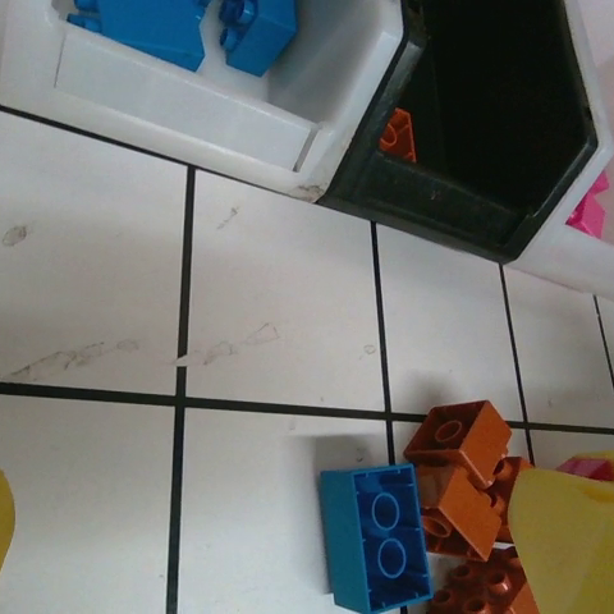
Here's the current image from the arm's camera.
Q: If a cursor that belongs on the orange-brown lego located at (466,435) sat on the blue lego located at (372,523) instead, which way would it be off, left or right?
A: Left.
Q: Which word wrongly describes where the blue lego located at (372,523) is relative to the orange-brown lego located at (466,435), right or left?
A: Right.
Q: If the blue brick located at (161,28) is the target, which direction of camera turn would worsen the aim, left or right?
A: Right.
